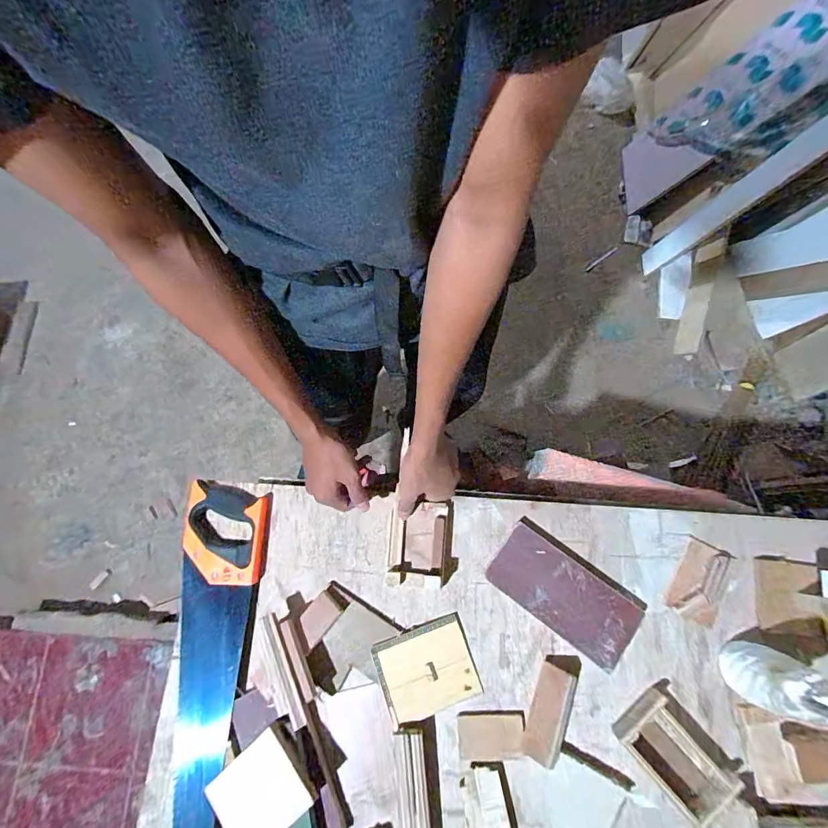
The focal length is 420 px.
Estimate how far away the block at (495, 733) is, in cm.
52.8
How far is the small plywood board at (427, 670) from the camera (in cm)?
54.9
